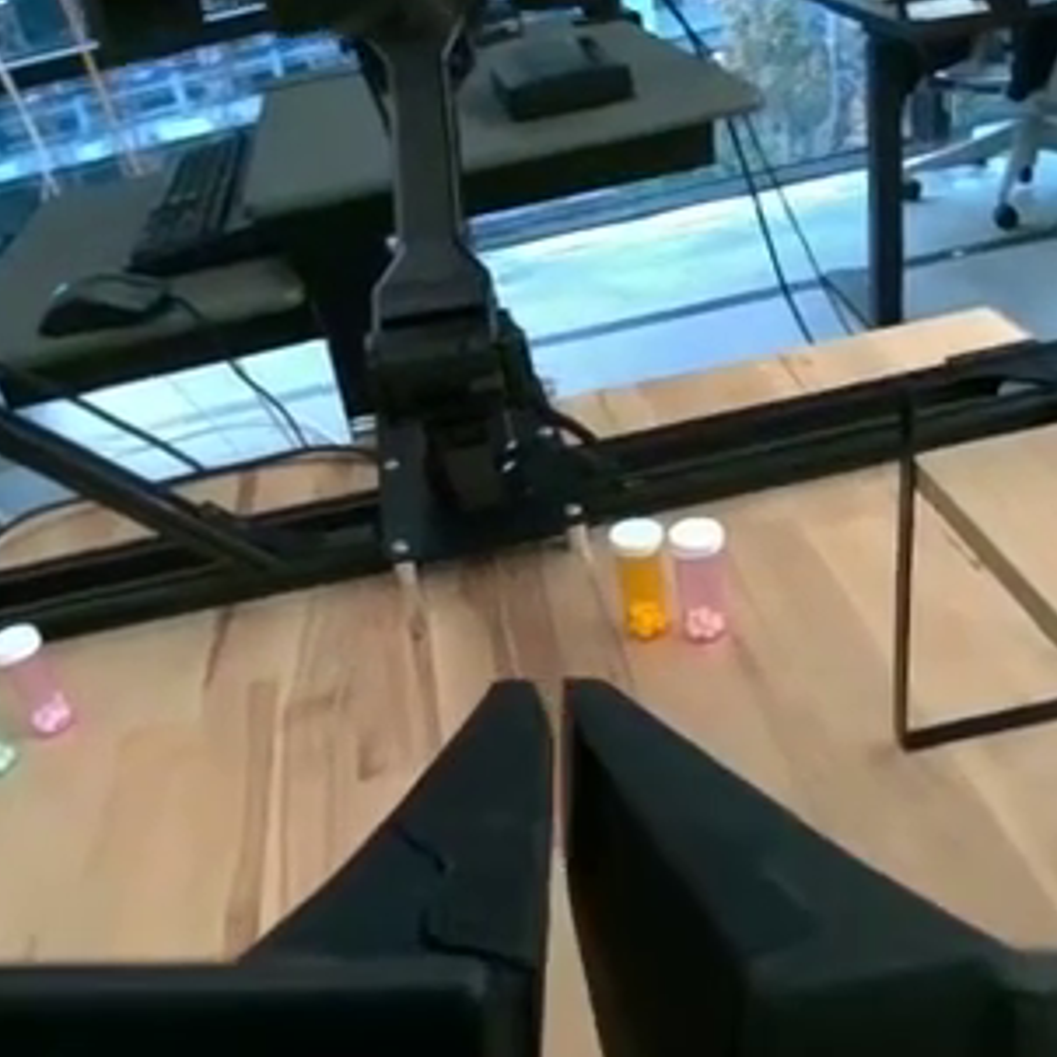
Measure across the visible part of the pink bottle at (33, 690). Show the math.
Actual size ≈ 6.4 cm
Edge pixels: (6, 627), (52, 733)
Size in the image = √((52 - 6)² + (733 - 627)²) = 116 px
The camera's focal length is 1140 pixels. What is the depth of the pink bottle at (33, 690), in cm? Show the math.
Depth = focal length · actual size / size in the image = 1140 · 6.4 / 116 = 62.9 cm
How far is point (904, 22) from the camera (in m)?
2.135
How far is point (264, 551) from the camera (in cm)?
69.7
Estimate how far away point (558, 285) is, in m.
3.335
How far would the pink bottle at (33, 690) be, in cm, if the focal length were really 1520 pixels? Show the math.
Depth = focal length · actual size / size in the image = 1520 · 6.4 / 116 = 83.9 cm
